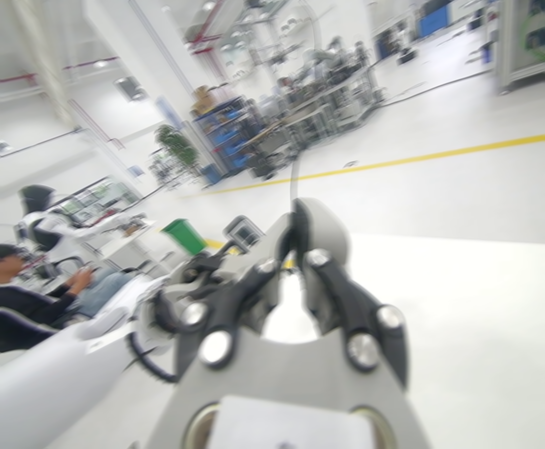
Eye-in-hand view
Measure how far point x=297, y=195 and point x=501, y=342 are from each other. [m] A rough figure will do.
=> 2.3
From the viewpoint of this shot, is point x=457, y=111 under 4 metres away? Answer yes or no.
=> Yes
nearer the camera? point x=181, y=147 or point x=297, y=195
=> point x=297, y=195
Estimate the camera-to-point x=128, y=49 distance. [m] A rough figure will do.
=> 3.8
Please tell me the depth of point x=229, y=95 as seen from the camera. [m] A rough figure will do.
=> 4.4
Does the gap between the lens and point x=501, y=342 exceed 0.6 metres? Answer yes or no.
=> No
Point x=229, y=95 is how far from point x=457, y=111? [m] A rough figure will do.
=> 4.3
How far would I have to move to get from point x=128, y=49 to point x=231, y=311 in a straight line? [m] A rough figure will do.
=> 5.8
